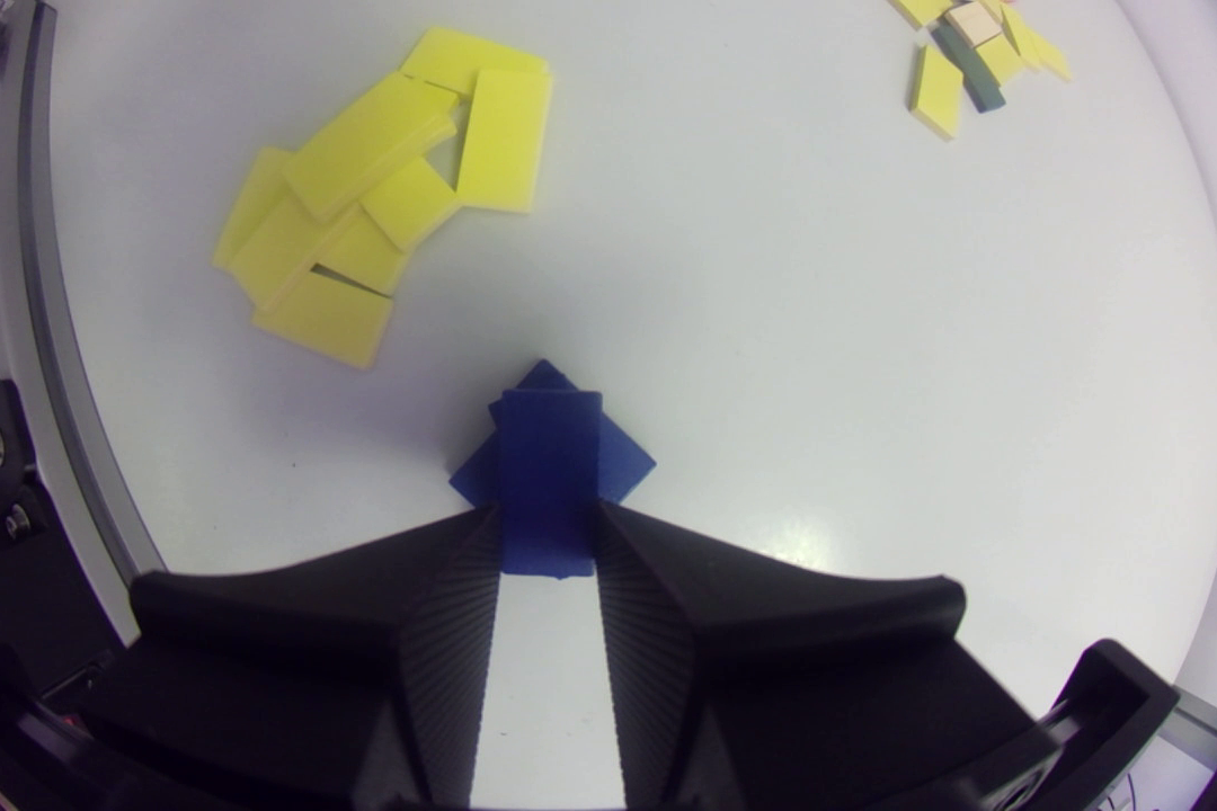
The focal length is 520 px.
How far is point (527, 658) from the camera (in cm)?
14.3
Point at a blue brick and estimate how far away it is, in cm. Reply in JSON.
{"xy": [548, 472], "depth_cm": 13.1}
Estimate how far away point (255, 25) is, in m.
0.138
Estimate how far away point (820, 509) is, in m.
0.143
